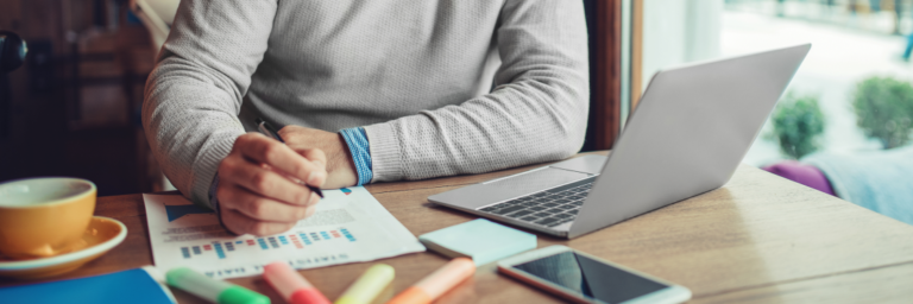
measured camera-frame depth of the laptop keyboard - 72.2 centimeters
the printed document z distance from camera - 63.4 centimeters
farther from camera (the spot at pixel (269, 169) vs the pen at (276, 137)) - the pen at (276, 137)
